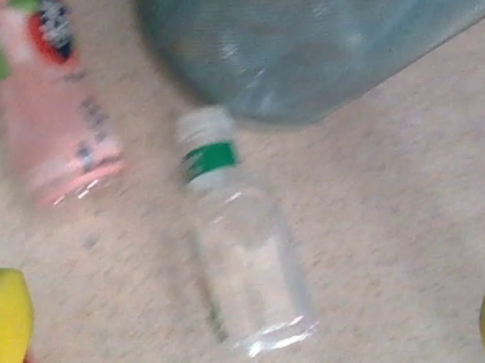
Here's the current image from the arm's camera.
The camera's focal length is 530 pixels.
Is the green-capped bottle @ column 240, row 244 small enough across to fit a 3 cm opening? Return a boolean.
false
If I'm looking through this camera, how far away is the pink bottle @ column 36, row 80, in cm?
That's 31.5 cm.
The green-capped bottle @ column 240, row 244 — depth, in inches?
12.9 in.
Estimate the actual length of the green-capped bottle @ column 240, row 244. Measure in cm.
Roughly 16.2 cm.
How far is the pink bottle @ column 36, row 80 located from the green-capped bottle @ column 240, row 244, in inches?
6.2 in
